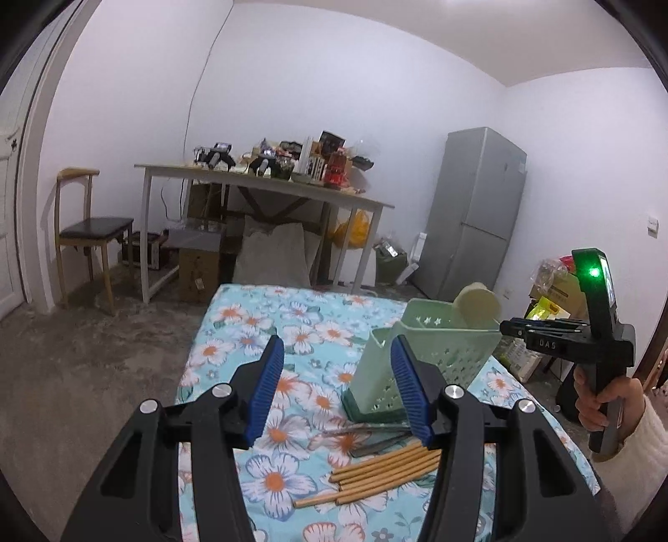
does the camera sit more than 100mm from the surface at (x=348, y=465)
yes
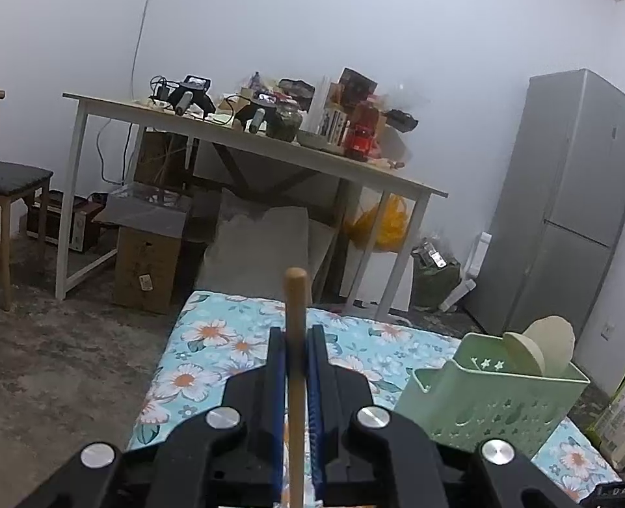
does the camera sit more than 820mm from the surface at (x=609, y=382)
yes
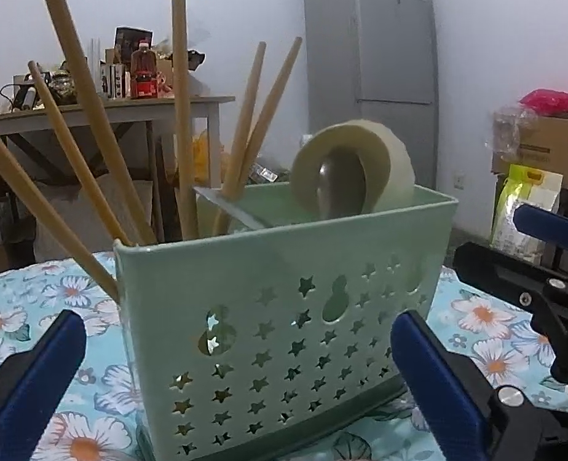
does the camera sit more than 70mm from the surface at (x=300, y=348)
yes
